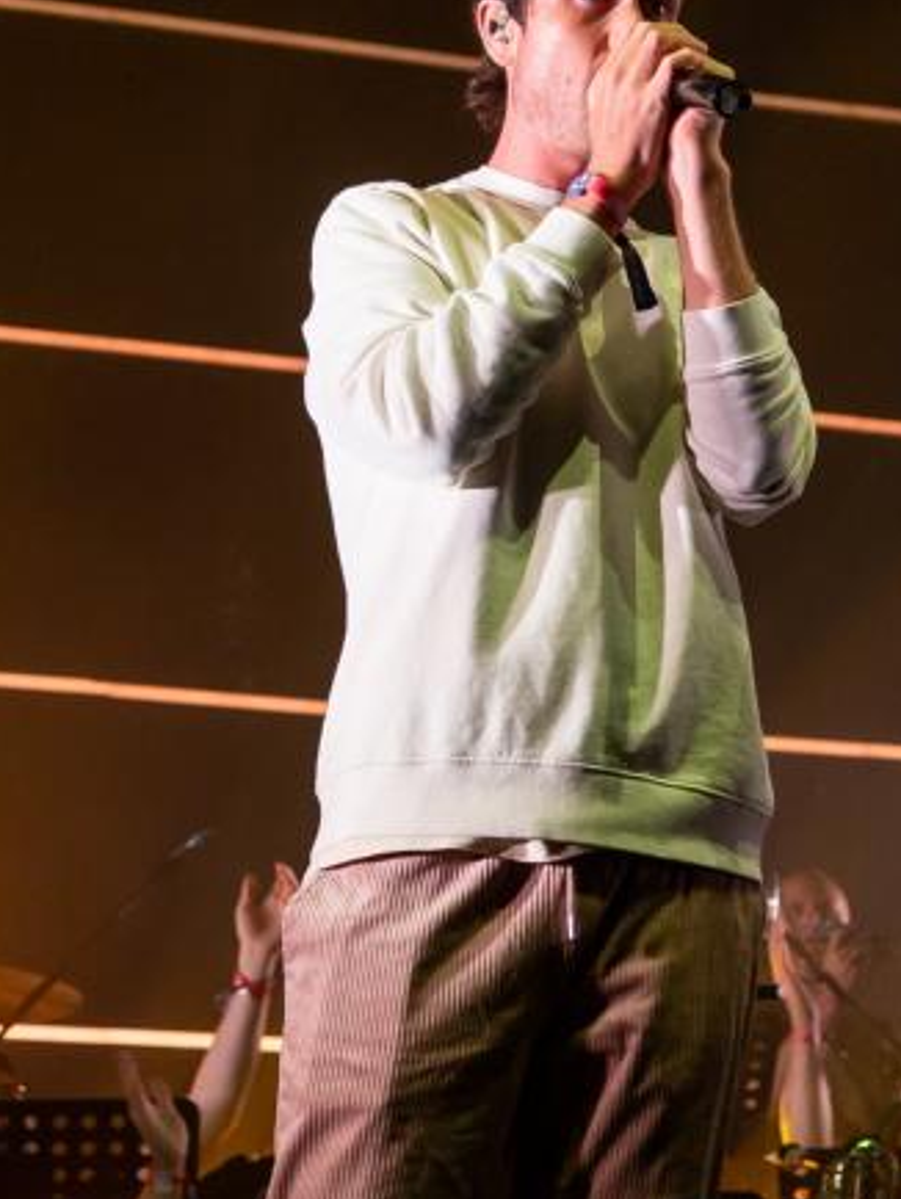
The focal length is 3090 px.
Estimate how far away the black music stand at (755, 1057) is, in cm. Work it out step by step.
Edges: (767, 980), (735, 1155)
True size ≈ 35.2 cm
Size in pixels = √((767 - 735)² + (1155 - 980)²) = 178 px
Distance from the camera = focal length · true size / size in pixels = 3090 · 35.2 / 178 = 611.1 cm
